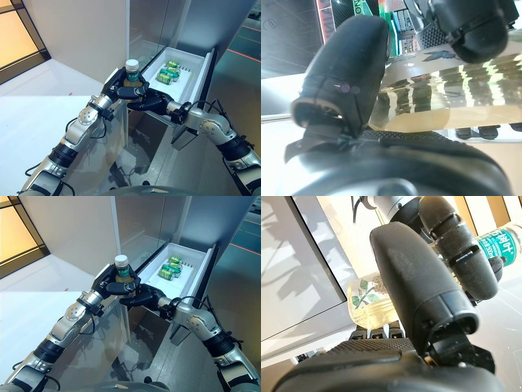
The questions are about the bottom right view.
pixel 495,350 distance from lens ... 21.9 centimetres
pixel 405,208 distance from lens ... 13.6 centimetres
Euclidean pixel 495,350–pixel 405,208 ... 27.1 centimetres
